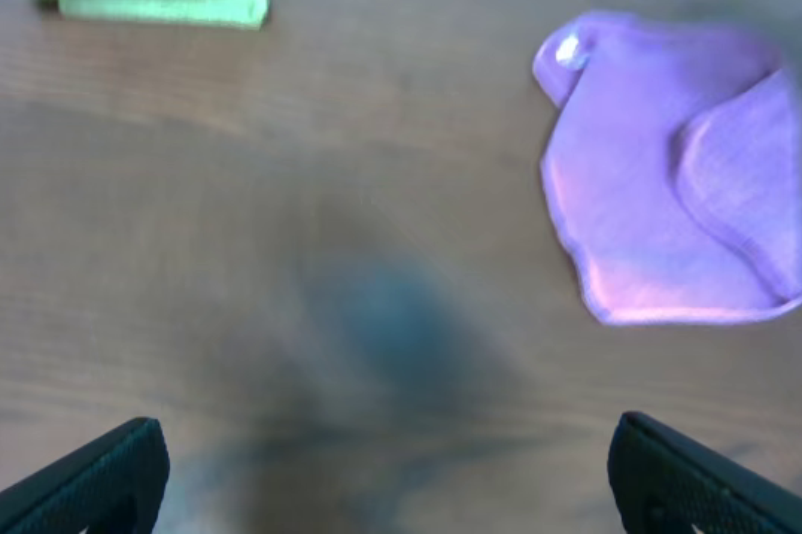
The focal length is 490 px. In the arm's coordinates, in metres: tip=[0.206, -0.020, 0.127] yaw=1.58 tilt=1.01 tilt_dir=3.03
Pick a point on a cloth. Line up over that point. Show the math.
Cloth: at (671, 163)
Where the gripper would land: (315, 503)
Error right in the picture ≈ 0.253 m
Error up in the picture ≈ 0.239 m
Picture right, in the arm's axes = (cos(yaw), sin(yaw)) = (cos(1.58), sin(1.58)) = (-0.009, 1.000)
Picture up, in the arm's axes = (-sin(yaw), cos(yaw)) = (-1.000, -0.009)
Move = error right × picture right + error up × picture up = 0.253 × (-0.009, 1.000) + 0.239 × (-1.000, -0.009) = (-0.241, 0.251) m
Target = tip + move = (0.206, -0.020) + (-0.241, 0.251) = (-0.035, 0.231) m
Distance to move = √((-0.241)² + 0.251²) = 0.348 m
Lined up to begin with (within 0.02 m)? 0.348 ≥ 0.02, so no
